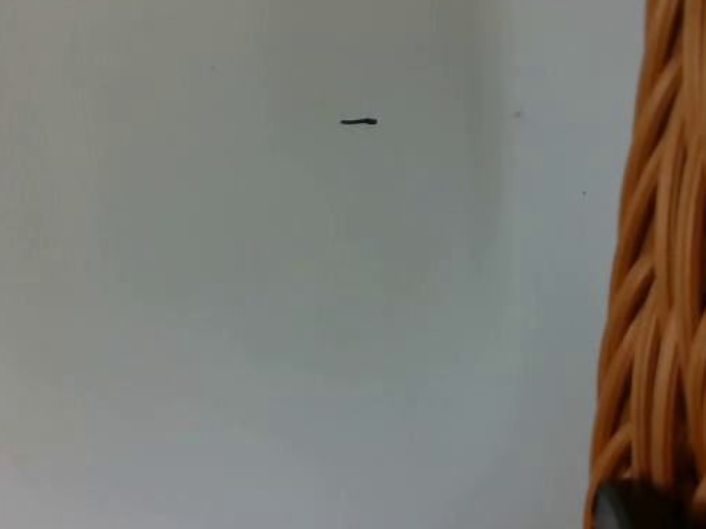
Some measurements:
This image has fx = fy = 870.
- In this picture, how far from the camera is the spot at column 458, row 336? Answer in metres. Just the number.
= 0.361
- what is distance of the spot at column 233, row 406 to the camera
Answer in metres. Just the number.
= 0.328
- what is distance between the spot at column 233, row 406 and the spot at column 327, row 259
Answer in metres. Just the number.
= 0.066
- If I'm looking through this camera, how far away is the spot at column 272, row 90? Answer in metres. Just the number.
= 0.311
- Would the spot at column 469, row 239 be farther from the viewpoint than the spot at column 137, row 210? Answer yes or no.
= Yes
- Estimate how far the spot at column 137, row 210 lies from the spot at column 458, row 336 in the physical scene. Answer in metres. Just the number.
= 0.141
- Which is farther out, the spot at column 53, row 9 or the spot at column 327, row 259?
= spot at column 327, row 259
